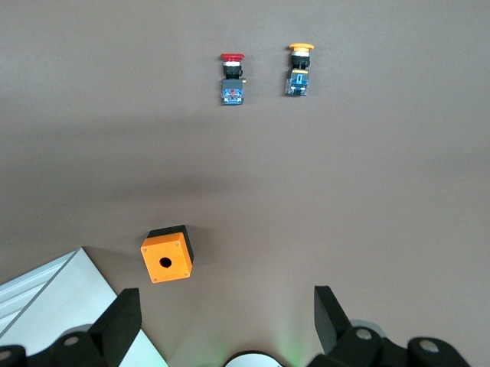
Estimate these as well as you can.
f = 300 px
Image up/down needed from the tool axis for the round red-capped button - up
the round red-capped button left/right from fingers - 1.7 centimeters to the left
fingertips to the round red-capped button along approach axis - 31.9 centimeters
